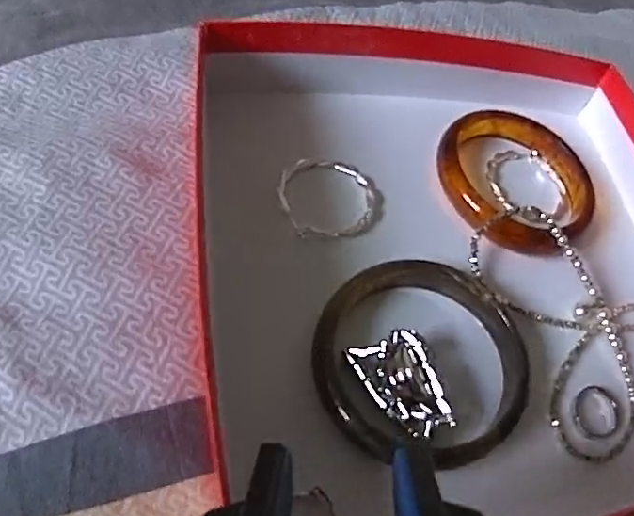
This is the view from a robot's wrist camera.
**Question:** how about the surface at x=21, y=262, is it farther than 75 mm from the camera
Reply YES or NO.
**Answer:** YES.

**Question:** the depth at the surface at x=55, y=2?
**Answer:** Roughly 277 mm.

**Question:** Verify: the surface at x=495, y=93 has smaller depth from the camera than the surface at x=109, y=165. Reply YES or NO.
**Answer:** NO.

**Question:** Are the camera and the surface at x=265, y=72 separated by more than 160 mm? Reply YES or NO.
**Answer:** YES.

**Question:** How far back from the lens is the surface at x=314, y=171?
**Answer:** Roughly 229 mm.

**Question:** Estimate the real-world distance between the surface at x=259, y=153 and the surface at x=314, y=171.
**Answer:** Roughly 23 mm.

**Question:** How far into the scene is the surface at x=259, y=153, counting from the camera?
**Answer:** Roughly 228 mm.

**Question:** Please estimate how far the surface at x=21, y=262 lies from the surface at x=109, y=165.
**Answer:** Roughly 52 mm.

